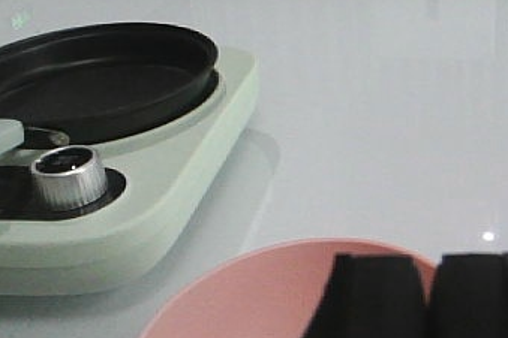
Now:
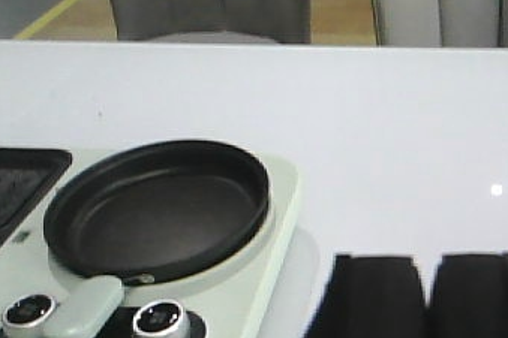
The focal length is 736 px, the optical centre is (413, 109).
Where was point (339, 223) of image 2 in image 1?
[303, 125]
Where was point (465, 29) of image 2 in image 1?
hidden
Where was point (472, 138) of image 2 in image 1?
[457, 54]
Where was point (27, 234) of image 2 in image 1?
out of view
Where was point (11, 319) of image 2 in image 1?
out of view
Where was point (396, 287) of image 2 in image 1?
on the gripper
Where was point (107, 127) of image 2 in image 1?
hidden
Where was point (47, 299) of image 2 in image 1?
out of view
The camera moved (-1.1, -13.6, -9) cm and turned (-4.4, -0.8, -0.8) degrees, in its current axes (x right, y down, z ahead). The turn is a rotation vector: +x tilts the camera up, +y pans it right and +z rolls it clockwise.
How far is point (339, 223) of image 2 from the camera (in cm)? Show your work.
Same point in image 1: (303, 125)
Lens distortion: small
Without the rotation = (303, 125) rotated by (4.4, 0.8, 0.8) degrees = (314, 67)
Shift in y = 67 - 223 = -156 px
Pixels from centre = 67 - 109 = -42 px
Depth = (focal length · move down - pixels from centre · move ahead) / shift = (736 · (-13.6) - (-42) · (-9)) / (-156) = (-10009.6 - 378) / (-156) = -10387.6 / (-156) = 66.6 cm
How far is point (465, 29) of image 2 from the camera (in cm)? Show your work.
Same point in image 1: hidden, so can't triangulate
Depth by eye ≈ 140.2 cm
